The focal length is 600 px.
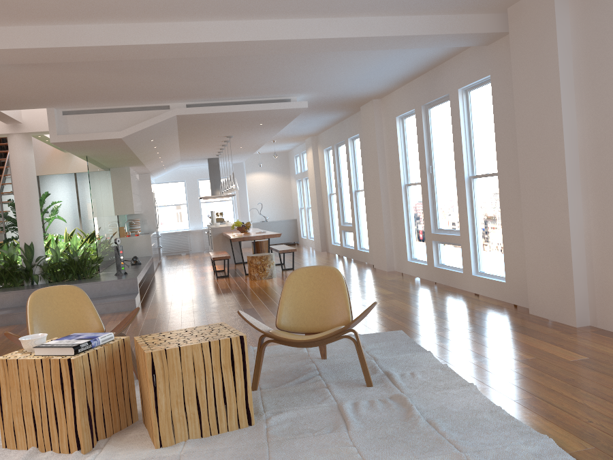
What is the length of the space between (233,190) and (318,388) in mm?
7426

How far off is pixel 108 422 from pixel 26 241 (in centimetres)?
627

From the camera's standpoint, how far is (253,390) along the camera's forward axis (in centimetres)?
399

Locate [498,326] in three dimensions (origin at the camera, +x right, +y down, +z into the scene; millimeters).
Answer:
(1662, 835, 5189)

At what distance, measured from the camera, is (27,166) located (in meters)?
8.84

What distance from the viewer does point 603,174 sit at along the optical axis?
4597 mm

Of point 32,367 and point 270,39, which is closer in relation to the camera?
point 32,367

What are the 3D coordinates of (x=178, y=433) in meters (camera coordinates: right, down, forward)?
(-0.68, 1.08, 3.22)

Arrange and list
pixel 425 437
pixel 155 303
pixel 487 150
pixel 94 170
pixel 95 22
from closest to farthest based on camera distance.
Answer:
1. pixel 425 437
2. pixel 95 22
3. pixel 487 150
4. pixel 155 303
5. pixel 94 170

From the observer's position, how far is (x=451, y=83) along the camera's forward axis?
6.97m

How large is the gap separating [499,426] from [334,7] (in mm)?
3524

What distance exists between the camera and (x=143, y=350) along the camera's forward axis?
10.6ft

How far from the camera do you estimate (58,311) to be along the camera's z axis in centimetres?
473

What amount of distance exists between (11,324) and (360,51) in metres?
5.45

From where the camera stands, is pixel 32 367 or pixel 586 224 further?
pixel 586 224

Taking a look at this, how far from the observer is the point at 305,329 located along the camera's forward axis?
4.33 meters

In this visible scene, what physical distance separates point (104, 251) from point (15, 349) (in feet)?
15.0

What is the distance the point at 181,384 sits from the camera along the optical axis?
322 centimetres

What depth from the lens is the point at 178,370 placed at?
3.22 meters

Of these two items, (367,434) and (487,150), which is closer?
(367,434)

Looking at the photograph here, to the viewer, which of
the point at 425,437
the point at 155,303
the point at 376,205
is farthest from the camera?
the point at 376,205

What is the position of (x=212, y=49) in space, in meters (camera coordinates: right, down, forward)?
(-0.82, -1.58, 5.32)

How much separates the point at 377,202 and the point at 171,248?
9.58 meters
